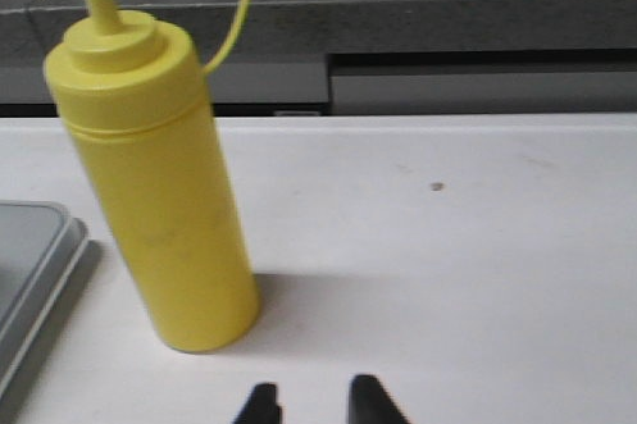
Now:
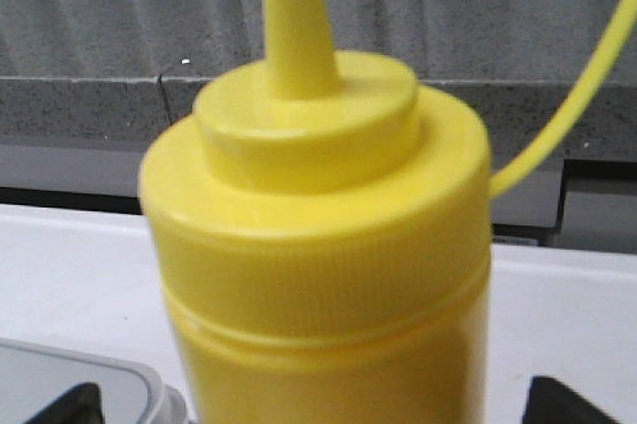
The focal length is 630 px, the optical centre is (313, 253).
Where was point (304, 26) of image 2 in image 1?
[105, 3]
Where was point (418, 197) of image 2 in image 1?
[159, 71]
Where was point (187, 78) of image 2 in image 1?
[48, 8]
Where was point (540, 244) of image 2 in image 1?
[322, 114]
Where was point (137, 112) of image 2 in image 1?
[12, 36]
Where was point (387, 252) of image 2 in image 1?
[150, 94]
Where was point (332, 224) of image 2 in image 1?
[126, 83]
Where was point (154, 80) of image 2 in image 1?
[22, 10]
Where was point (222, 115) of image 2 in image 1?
[76, 43]
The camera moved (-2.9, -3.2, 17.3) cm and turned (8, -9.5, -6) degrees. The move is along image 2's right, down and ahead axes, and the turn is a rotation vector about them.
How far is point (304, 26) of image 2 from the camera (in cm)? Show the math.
Match in image 1: (105, 3)
Lens distortion: small
Without the rotation = (105, 3) rotated by (-8, 9.5, 6) degrees = (243, 94)
Disparity in y = 94 - 26 = 68 px
Pixels from centre = 94 - 253 = -159 px
Depth = (focal length · move down - pixels from centre · move ahead) / disparity = (630 · (-3.2) - (-159) · 17.3) / 68 = (-2016 - (-2750.7)) / 68 = 734.7 / 68 = 10.8 cm
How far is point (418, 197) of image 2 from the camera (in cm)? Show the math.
Match in image 1: (159, 71)
Lens distortion: small
Without the rotation = (159, 71) rotated by (-8, 9.5, 6) degrees = (283, 157)
Disparity in x = 283 - 418 = -135 px
Pixels from centre = 283 - 313 = -30 px
Depth = (focal length · move right - pixels from centre · move ahead) / disparity = (630 · (-2.9) - (-30) · 17.3) / (-135) = (-1827 - (-519)) / (-135) = -1308 / (-135) = 9.7 cm
